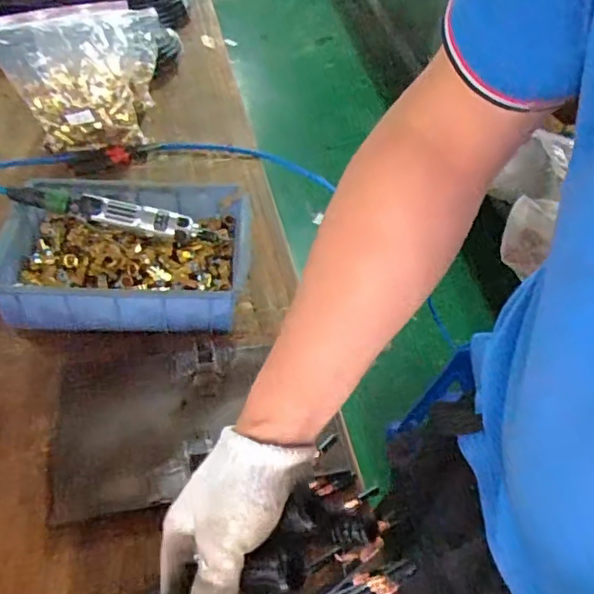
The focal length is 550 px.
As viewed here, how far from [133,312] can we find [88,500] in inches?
8.22

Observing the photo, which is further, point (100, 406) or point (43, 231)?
point (43, 231)

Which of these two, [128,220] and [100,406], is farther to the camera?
[128,220]

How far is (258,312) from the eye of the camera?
0.74 m

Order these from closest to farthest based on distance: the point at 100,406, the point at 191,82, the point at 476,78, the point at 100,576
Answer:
the point at 476,78, the point at 100,576, the point at 100,406, the point at 191,82

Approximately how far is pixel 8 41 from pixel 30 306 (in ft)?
1.31

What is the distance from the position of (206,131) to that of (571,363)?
86.4cm

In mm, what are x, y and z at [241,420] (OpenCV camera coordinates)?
(-39, 85, 377)

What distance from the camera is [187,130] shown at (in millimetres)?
993

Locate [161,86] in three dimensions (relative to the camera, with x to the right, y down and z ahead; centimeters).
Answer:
(-27.1, -42.0, 108.8)

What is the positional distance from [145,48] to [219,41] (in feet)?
1.53

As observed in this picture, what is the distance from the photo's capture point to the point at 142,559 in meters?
0.50

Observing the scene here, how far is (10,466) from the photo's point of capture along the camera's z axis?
55.9 cm

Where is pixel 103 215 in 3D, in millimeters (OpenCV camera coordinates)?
(-246, -103, 694)

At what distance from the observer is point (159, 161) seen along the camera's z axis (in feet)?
3.02

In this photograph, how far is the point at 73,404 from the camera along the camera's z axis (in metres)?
0.60

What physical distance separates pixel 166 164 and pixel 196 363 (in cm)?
43.2

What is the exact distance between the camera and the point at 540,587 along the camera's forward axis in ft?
1.28

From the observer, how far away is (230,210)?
2.523ft

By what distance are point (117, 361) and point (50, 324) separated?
0.311 feet

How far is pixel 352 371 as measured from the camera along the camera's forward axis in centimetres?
38.3

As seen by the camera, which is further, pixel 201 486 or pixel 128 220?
pixel 128 220

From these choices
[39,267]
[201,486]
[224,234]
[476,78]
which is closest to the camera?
[476,78]
